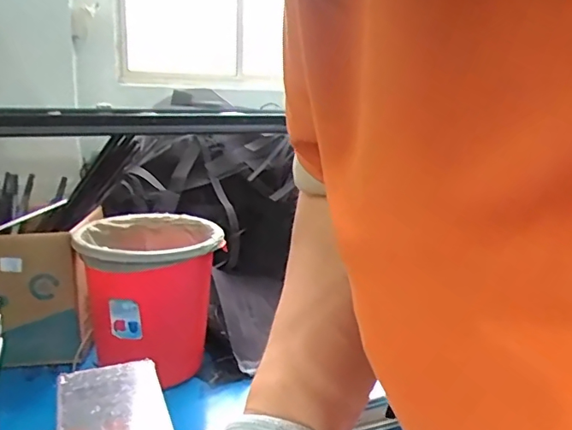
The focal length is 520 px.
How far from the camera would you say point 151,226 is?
198.8cm

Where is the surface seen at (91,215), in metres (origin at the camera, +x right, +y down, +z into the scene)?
(-0.803, 0.000, 2.141)

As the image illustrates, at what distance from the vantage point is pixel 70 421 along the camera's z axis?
499 mm

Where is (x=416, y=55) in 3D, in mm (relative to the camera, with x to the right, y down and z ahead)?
(44, -54, 175)

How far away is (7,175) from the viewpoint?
2.109 m

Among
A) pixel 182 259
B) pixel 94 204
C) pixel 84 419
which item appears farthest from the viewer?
pixel 94 204

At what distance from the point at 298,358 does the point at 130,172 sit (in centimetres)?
217.9

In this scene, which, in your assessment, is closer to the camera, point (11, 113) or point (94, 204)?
point (11, 113)

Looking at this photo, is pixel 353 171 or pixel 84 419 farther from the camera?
pixel 84 419

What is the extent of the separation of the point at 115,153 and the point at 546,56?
90.58 inches

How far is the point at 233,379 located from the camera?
6.136 ft

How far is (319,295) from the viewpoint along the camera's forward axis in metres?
0.307

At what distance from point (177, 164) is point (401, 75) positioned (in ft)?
7.887

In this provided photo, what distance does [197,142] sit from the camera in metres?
2.658

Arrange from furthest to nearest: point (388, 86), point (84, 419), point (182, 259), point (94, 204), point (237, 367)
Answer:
point (94, 204) > point (237, 367) > point (182, 259) > point (84, 419) > point (388, 86)

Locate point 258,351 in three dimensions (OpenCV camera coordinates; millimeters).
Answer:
(-108, 541, 2048)

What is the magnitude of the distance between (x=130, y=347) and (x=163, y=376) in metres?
0.170

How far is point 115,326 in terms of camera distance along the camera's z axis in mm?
1732

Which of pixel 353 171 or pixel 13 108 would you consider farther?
pixel 13 108

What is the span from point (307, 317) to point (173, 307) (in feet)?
5.031

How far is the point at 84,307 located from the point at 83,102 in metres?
1.028

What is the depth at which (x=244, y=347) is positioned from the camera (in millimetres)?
2039

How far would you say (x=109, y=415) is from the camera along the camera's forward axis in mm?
510
